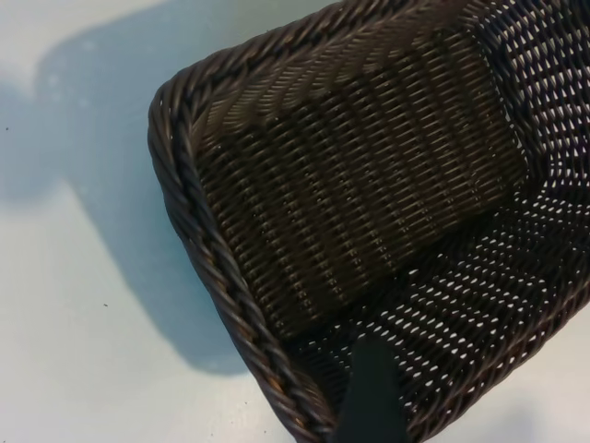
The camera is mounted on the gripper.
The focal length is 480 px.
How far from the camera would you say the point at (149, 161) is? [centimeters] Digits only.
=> 16.8
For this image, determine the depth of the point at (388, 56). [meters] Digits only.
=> 0.177
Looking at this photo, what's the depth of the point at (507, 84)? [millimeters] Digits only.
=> 191
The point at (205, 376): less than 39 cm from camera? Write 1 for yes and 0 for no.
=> 1
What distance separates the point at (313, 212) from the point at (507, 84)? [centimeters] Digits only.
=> 9.4
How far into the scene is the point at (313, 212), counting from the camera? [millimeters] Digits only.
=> 177
